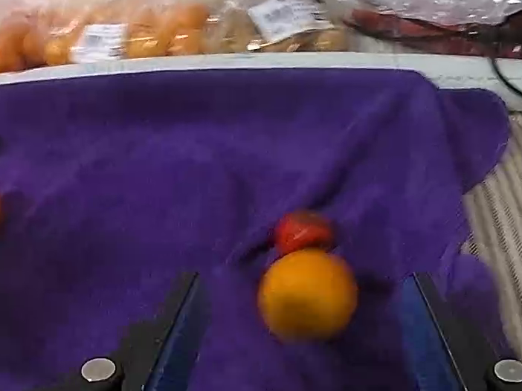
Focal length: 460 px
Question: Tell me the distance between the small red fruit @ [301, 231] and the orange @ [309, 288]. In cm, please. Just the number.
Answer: 3.8

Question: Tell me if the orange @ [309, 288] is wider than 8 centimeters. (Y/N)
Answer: N.

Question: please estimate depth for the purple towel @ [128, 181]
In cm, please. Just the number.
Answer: 24.7

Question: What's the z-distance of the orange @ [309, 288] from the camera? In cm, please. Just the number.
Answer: 15.6

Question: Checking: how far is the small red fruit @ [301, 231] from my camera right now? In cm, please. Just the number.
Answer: 19.0

